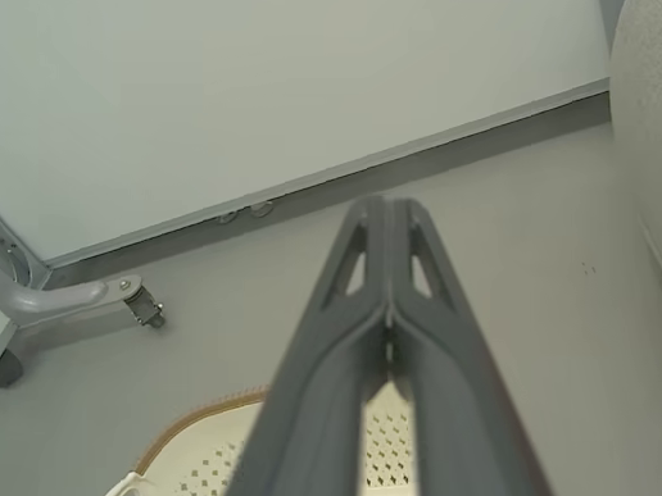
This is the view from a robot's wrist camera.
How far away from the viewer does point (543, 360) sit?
635 mm
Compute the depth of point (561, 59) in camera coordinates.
772 mm
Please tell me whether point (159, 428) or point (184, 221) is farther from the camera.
point (184, 221)
